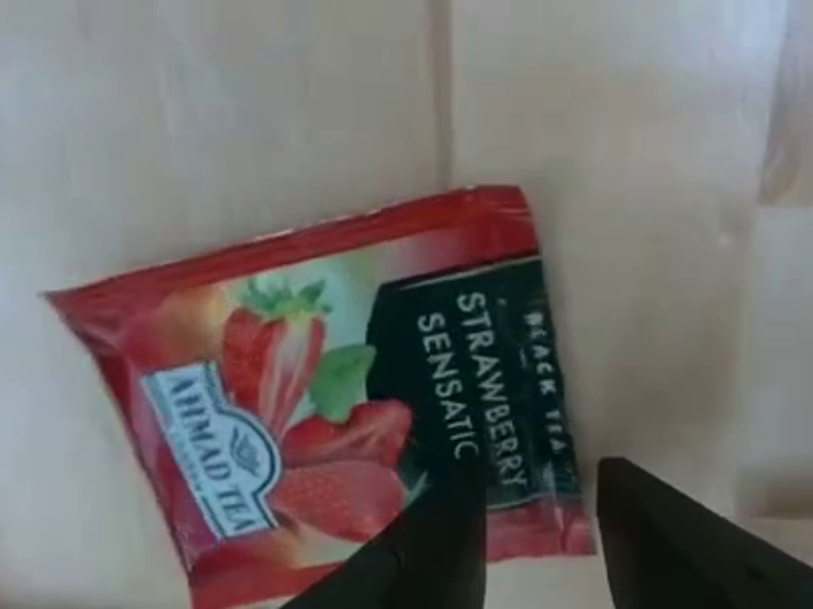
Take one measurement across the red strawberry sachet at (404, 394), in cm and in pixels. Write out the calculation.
Physical size ~ 7.5 cm
Endpoints: (134, 446), (557, 365)
Apparent size = sqrt((557 - 134)**2 + (446 - 365)**2) = 431 px
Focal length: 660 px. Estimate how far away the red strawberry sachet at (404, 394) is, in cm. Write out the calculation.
Depth = focal length * physical size / apparent size = 660 * 7.5 / 431 = 11.5 cm
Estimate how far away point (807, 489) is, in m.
0.110
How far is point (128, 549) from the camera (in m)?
0.130
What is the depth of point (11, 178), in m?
0.104
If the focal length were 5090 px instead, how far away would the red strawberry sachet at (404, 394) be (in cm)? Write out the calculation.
Depth = focal length * physical size / apparent size = 5090 * 7.5 / 431 = 88.6 cm
